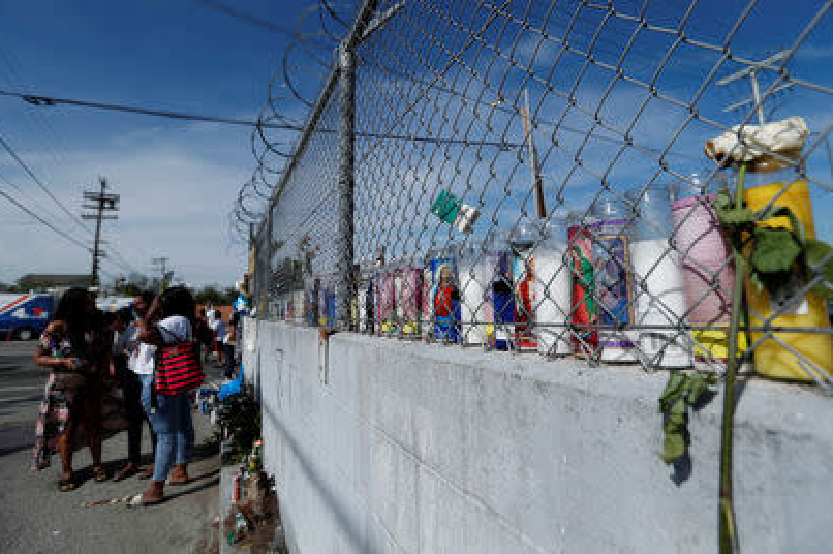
Has the metal fence pole at (346,187) got more than 3 meters of space between it and the camera?
1: No 2: Yes
1: No

Length of the straight line joining the metal fence pole at (346,187) and the shoulder bag at (176,368)?
1: 1.83 meters 2: 1.22 meters 3: 2.74 meters 4: 4.10 meters
3: 2.74 meters

Between the person wearing backpack at (170,387) and point (612,420), how far is it?
1: 1.91 meters 2: 4.01 meters
2: 4.01 meters

